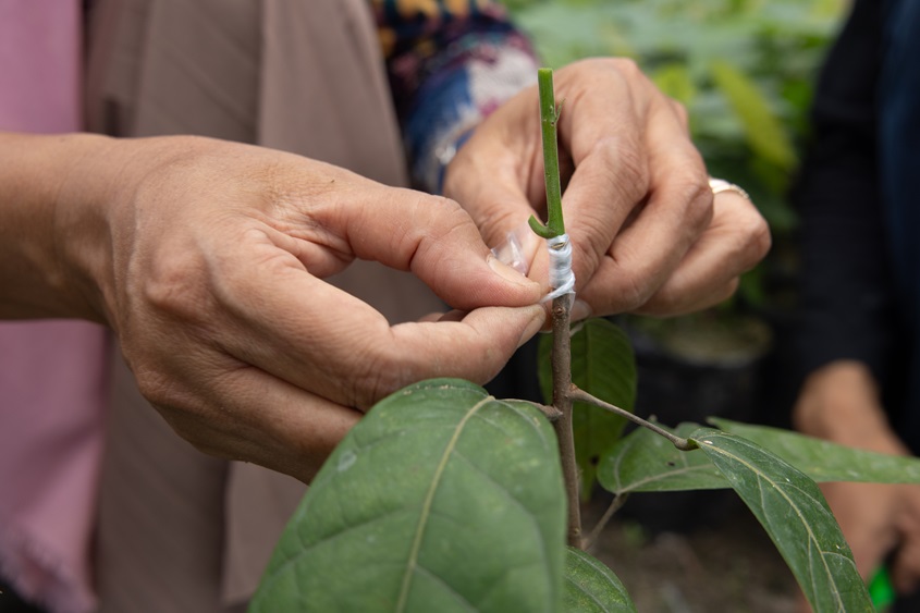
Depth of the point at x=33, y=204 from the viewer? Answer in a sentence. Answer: The point at x=33, y=204 has a depth from the camera of 36.2 centimeters.
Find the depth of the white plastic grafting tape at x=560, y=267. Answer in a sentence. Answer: Along the camera's viewing axis, the white plastic grafting tape at x=560, y=267 is 33.2 centimeters out.
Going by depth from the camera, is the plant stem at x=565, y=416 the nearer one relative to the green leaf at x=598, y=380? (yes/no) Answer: yes
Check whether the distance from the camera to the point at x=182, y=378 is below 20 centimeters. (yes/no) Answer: no
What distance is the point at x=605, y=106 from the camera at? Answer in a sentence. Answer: From where the picture was taken, the point at x=605, y=106 is about 39.5 centimeters away.
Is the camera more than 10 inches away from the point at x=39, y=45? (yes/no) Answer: yes
